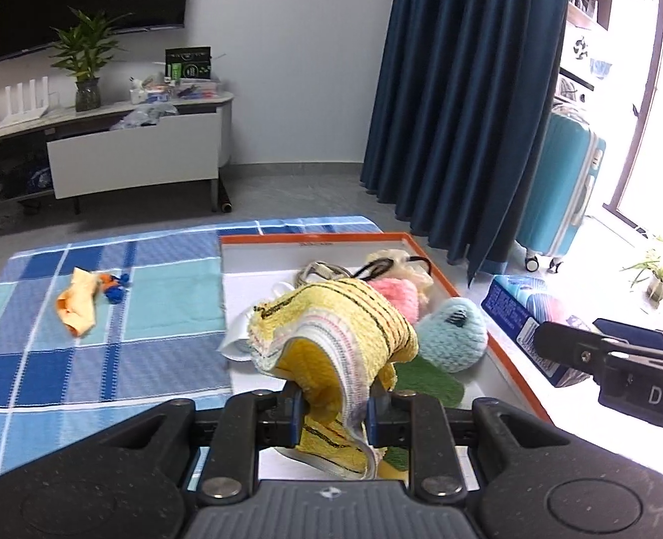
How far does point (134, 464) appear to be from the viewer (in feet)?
0.19

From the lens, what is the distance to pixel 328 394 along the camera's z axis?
0.12 m

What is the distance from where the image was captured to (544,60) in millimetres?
755

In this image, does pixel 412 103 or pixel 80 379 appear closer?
pixel 80 379

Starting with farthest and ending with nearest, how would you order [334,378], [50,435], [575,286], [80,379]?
[575,286], [80,379], [50,435], [334,378]

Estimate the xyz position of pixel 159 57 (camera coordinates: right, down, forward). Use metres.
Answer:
(-0.672, -0.842, 1.184)

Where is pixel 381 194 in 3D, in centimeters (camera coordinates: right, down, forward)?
(21.4, -32.1, 156.6)

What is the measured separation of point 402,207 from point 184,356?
1.27 m

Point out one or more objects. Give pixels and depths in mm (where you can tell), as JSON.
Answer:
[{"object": "yellow striped towel", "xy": [335, 334], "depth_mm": 111}, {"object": "orange cloth", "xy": [79, 307], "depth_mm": 301}, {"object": "blue plush", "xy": [455, 329], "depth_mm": 270}, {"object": "orange-rimmed tray", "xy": [498, 376]}]

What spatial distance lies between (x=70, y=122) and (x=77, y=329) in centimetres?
105.5

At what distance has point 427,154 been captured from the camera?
51.97 inches

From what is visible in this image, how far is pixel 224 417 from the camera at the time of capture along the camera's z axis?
3.34 inches

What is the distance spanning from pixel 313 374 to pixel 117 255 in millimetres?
396

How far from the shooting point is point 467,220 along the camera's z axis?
3.802 feet

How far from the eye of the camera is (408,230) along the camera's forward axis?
142.0cm

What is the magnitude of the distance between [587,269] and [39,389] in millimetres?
1761

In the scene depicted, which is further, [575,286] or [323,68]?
[323,68]

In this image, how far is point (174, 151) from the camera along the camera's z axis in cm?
106.7
